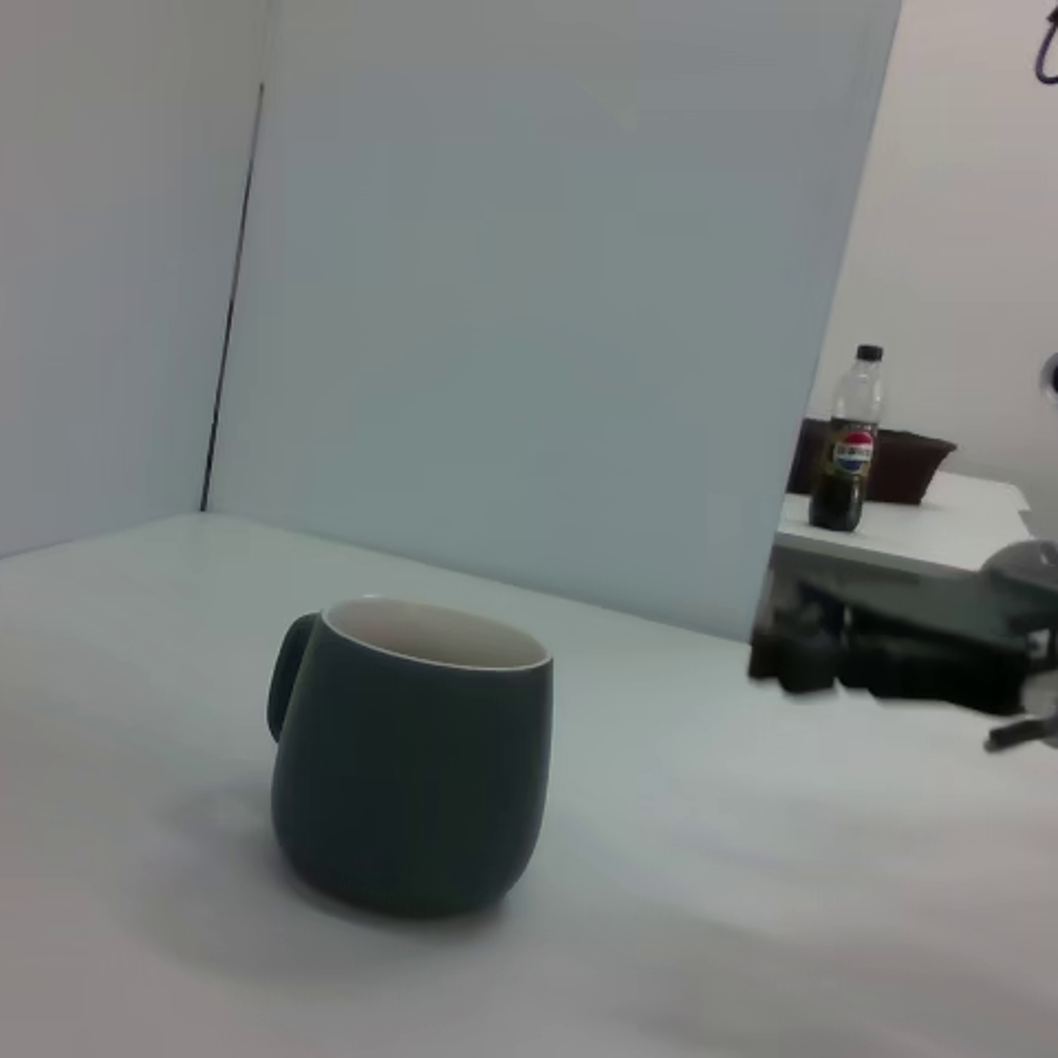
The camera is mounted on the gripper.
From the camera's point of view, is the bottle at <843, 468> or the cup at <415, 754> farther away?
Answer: the bottle
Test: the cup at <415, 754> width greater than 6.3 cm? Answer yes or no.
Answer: yes
